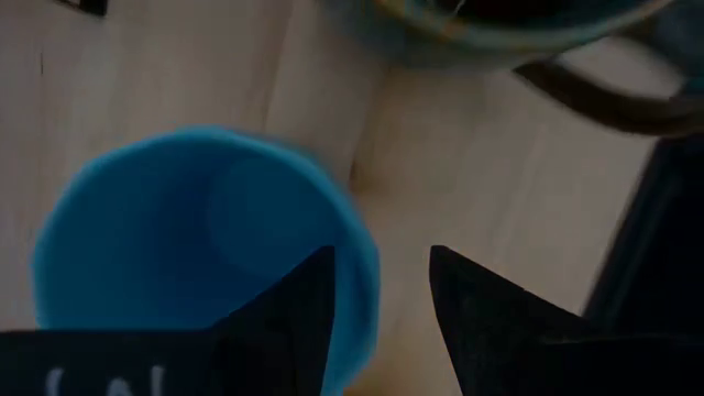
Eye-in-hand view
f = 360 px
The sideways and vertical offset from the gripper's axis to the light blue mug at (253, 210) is 5 cm to the left and 0 cm up.
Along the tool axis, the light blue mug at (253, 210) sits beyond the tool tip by 4 cm.
